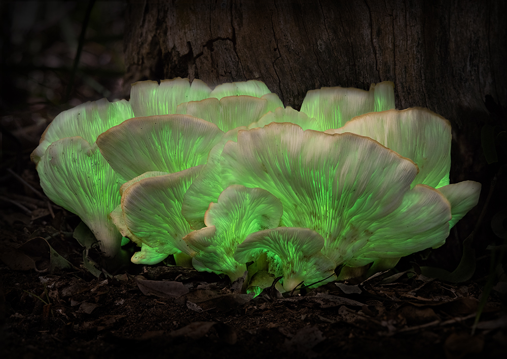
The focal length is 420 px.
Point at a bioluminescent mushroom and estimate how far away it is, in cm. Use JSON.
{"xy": [331, 190], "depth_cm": 31.6}
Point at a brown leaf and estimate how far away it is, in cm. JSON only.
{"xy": [161, 288], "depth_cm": 37.8}
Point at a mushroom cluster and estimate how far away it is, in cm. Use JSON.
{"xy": [257, 178], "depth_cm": 33.5}
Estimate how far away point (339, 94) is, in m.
0.375
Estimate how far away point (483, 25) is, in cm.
41.4
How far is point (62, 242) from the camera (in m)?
0.452
